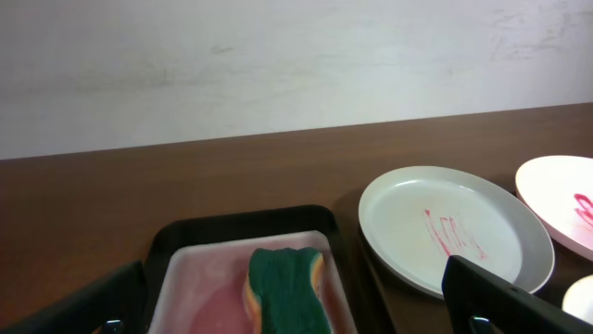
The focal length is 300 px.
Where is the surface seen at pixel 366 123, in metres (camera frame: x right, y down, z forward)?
(0.148, -0.095, 0.651)

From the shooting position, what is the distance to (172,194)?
44.9 centimetres

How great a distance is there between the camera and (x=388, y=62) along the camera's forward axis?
1.953 feet

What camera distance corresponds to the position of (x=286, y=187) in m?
0.449

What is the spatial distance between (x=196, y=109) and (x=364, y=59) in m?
0.343

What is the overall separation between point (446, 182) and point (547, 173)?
0.137 m

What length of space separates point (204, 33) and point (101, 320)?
21.25 inches

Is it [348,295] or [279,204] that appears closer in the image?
[348,295]

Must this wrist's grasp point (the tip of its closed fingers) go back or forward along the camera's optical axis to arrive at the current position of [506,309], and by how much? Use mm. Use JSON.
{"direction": "back", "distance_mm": 27}

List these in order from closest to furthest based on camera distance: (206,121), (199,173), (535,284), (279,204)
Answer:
1. (535,284)
2. (279,204)
3. (199,173)
4. (206,121)

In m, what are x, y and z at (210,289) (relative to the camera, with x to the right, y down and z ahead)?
(-0.084, 0.117, 0.289)

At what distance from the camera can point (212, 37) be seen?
531 millimetres

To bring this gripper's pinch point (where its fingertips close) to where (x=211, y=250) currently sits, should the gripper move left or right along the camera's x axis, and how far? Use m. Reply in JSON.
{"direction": "left", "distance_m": 0.095}

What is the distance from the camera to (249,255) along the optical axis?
1.063 feet

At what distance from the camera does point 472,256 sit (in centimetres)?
30.8

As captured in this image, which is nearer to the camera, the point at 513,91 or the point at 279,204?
the point at 279,204

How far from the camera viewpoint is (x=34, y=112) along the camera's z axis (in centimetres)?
55.1

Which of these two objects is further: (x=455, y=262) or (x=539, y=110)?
(x=539, y=110)

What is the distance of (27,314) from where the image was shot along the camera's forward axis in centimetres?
28.1

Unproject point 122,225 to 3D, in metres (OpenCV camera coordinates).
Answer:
(-0.228, 0.075, 0.388)

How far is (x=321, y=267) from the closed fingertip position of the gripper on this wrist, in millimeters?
200

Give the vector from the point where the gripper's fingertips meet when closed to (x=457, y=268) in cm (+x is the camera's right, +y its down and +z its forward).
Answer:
(4.8, -0.4, -0.7)

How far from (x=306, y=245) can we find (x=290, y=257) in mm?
53

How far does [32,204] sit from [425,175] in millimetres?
563

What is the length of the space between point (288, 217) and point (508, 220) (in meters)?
0.248

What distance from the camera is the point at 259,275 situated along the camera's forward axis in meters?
0.265

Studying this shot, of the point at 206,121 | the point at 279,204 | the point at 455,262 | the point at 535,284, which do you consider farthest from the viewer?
the point at 206,121
